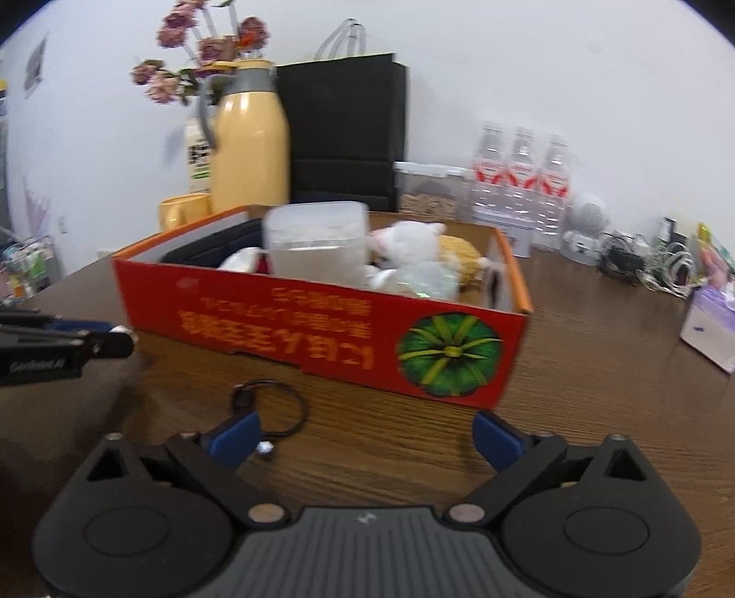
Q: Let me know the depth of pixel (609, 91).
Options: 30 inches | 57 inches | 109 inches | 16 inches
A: 16 inches
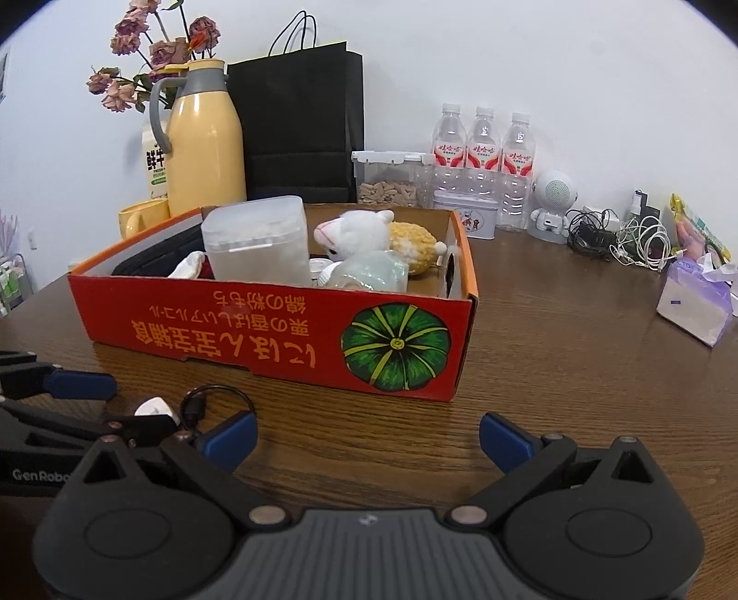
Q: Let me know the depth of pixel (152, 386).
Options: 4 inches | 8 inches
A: 8 inches
